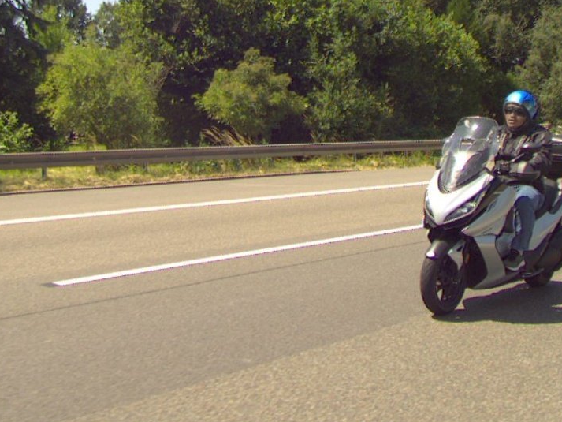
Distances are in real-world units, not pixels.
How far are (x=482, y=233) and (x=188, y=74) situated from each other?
72.2 feet

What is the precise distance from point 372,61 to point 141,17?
9994 mm

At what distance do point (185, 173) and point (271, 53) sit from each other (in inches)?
416

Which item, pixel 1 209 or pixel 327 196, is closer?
pixel 1 209

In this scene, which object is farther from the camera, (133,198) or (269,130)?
(269,130)

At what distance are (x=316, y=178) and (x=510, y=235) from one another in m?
13.2

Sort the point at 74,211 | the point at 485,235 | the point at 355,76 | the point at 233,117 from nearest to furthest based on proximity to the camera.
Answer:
the point at 485,235 < the point at 74,211 < the point at 233,117 < the point at 355,76

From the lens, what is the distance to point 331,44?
1177 inches

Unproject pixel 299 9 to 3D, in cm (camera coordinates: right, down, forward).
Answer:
(65, -715, 2871)

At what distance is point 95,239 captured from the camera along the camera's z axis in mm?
9560

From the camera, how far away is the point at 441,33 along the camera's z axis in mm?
35909

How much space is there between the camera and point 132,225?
10.7m

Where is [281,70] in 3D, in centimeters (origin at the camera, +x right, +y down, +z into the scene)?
(-3, -483, 2785)

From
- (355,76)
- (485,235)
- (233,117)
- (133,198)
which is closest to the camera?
(485,235)

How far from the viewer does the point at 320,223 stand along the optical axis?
1132 cm

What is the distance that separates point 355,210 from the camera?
13.0 m

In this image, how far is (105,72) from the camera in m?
19.6

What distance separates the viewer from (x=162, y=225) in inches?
426

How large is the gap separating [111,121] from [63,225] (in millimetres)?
8630

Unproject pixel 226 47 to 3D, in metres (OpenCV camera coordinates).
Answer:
(-1.91, -5.45, 26.89)

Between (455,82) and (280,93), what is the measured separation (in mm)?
13530

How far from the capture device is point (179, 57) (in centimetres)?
2711

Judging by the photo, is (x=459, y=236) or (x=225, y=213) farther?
(x=225, y=213)
